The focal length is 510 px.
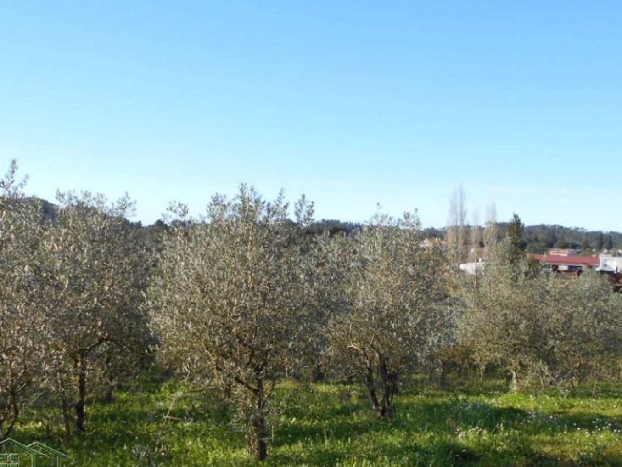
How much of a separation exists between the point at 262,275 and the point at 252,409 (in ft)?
7.44

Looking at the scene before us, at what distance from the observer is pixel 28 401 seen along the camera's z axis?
20.1 ft

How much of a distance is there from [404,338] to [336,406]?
2963 mm

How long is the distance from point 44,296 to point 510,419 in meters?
9.79

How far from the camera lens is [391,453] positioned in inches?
321

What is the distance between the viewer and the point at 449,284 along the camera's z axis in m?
16.2

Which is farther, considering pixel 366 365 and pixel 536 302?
pixel 536 302

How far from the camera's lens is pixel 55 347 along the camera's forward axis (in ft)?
22.6

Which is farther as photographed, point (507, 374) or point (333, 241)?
point (507, 374)

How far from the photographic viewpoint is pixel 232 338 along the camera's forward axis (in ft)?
26.7

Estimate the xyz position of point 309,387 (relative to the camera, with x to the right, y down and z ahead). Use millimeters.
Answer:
(-32, 4007, 12958)

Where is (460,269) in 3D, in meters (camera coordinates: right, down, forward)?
(8.63, 2.14, 29.19)

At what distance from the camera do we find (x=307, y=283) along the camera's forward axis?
30.8 feet

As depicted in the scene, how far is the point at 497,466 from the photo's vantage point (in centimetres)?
808

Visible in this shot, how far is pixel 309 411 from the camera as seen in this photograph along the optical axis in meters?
12.1

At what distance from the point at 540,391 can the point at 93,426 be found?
13.7 m

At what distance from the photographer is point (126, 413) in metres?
11.8

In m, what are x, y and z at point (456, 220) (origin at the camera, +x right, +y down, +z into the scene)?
(15.90, -1.36, 55.71)

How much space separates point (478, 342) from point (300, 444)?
1212 centimetres

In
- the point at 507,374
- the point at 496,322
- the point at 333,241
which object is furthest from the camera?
the point at 507,374

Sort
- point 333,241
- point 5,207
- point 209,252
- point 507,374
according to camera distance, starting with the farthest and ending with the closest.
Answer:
point 507,374
point 333,241
point 209,252
point 5,207

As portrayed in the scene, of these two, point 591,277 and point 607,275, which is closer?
point 591,277

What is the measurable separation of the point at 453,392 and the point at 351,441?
30.8ft
